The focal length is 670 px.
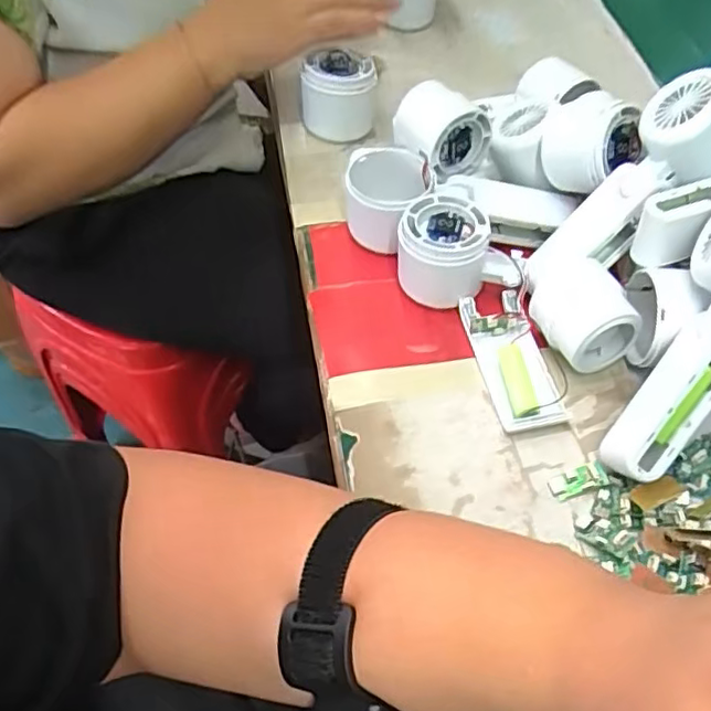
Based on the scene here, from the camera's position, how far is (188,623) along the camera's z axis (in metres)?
0.299

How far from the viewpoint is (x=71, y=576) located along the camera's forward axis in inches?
12.35

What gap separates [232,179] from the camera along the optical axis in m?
0.754

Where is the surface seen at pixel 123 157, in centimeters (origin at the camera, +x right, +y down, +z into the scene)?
(-17.3, -14.8, 55.6)

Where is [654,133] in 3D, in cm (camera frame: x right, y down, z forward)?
(18.0, -13.3, 40.2)

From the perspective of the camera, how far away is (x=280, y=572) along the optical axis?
269mm

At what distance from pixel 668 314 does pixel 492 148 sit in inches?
7.40

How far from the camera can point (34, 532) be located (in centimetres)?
29.0

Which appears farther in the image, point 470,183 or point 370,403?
point 470,183

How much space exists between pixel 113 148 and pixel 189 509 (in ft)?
1.085

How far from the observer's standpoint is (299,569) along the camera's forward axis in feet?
0.881

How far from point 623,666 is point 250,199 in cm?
64.8

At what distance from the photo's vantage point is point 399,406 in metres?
0.395

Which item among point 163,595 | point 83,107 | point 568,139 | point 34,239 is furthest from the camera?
point 34,239

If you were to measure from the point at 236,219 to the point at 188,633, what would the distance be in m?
0.514

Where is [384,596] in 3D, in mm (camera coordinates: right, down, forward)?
(11, 89, 240)

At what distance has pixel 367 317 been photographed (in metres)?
0.441

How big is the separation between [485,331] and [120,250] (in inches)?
17.68

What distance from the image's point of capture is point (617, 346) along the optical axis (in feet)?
1.311

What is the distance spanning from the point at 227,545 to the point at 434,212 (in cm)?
24.7

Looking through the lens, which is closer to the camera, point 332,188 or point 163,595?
point 163,595

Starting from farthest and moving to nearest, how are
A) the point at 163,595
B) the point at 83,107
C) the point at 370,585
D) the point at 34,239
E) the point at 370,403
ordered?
the point at 34,239, the point at 83,107, the point at 370,403, the point at 163,595, the point at 370,585

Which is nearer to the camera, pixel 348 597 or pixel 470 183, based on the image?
pixel 348 597
